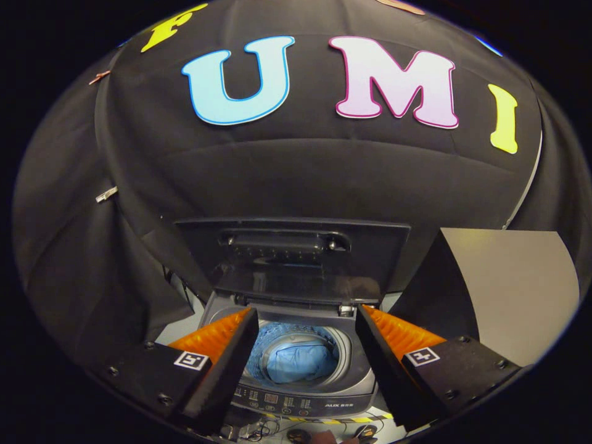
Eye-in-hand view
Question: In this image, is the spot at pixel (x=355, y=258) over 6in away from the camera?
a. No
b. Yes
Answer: b.

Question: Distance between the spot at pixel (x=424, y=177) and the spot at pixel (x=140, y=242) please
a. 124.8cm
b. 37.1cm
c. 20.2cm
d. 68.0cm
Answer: a.

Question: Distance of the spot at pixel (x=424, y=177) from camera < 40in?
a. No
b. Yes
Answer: b.

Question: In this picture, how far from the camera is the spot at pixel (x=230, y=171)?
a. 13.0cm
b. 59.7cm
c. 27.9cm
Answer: b.

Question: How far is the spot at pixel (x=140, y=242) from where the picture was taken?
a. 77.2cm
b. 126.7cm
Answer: a.

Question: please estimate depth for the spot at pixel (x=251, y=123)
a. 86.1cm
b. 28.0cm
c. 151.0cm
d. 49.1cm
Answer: d.

